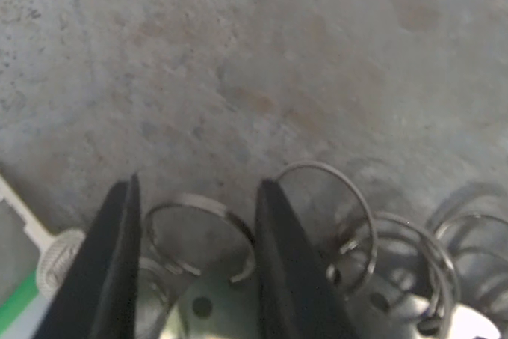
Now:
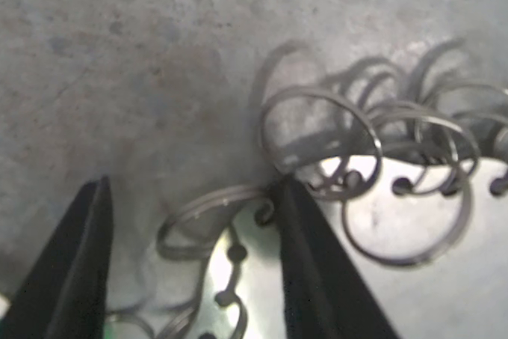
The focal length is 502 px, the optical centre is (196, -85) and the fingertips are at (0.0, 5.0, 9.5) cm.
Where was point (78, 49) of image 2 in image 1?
[161, 138]
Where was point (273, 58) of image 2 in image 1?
[324, 211]
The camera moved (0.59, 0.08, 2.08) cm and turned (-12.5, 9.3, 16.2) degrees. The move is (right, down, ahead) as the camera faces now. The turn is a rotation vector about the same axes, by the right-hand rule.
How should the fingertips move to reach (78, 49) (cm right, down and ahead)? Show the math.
In image 1: (161, 138)
Lens distortion: small, but non-square pixels can throw off triangulation
Estimated depth ~ 9.1 cm
Right of the camera = (x - centre x) * depth / focal length = (78 - 196) * 9.1 / 502 = -2.1 cm
Down from the camera = (y - centre y) * depth / focal length = (49 - (-85)) * 9.1 / 502 = 2.4 cm
Offset = (right, down, depth) - fingertips = (-2.1, 2.4, 9.1) - (0.0, 5.0, 9.5) = (-2.1, -2.6, -0.4) cm
Between the fingers? no
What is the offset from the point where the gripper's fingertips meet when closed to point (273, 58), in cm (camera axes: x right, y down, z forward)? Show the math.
In image 1: (324, 211)
Lens distortion: small, but non-square pixels can throw off triangulation
Estimated depth ~ 9.5 cm
Right of the camera ~ 1.4 cm
Down from the camera ~ 2.5 cm
Offset = (right, down, depth) - fingertips = (1.4, 2.5, 9.5) - (0.0, 5.0, 9.5) = (1.4, -2.5, 0.0) cm
Between the fingers? no
